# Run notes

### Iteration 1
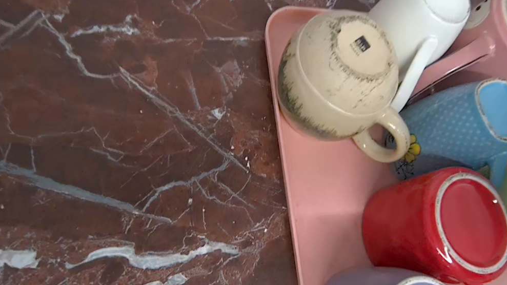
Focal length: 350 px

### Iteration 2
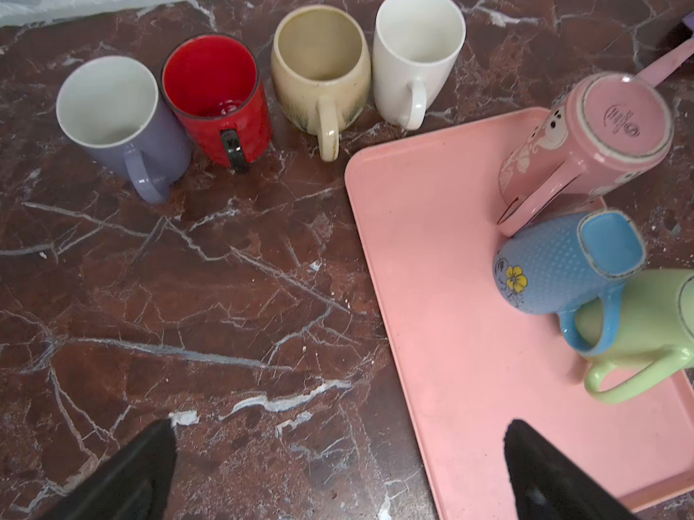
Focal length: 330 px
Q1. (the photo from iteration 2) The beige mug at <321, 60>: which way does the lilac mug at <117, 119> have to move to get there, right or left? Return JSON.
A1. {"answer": "right"}

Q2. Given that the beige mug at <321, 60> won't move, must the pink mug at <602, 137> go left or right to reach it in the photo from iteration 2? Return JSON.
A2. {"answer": "left"}

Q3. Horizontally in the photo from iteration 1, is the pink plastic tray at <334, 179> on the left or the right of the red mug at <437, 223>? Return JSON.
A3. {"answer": "left"}

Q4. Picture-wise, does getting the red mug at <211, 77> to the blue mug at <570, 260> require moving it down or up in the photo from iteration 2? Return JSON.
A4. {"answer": "down"}

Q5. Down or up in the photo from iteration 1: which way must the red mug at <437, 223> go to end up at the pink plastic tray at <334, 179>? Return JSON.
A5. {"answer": "up"}

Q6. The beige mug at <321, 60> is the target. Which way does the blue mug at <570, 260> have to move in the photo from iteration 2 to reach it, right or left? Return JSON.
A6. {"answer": "left"}

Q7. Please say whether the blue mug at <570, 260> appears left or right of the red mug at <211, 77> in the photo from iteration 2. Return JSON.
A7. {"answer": "right"}

